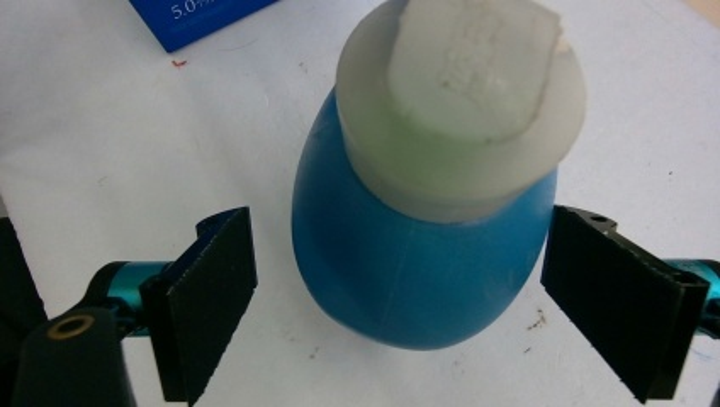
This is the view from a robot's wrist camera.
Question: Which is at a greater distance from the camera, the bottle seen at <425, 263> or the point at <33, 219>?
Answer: point at <33, 219>

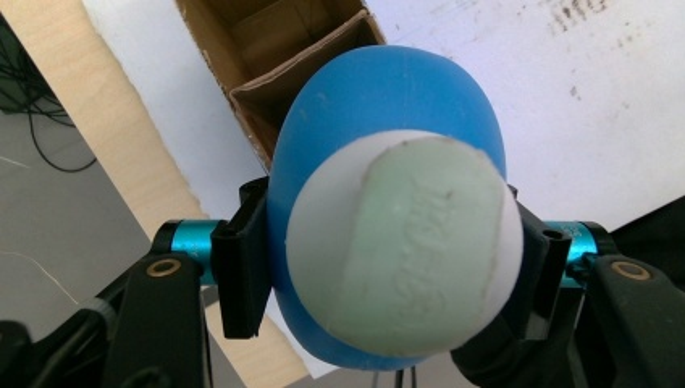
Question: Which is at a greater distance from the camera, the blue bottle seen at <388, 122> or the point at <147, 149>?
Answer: point at <147, 149>

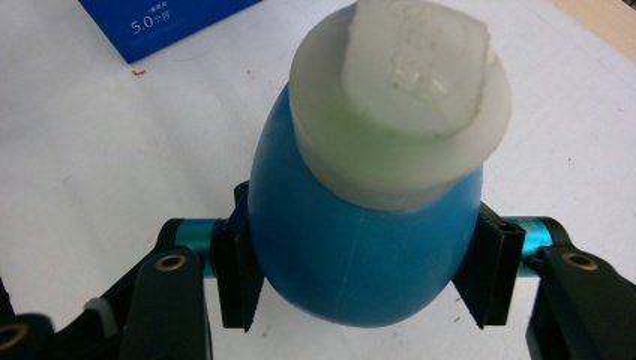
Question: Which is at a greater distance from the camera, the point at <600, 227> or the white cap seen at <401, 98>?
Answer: point at <600, 227>

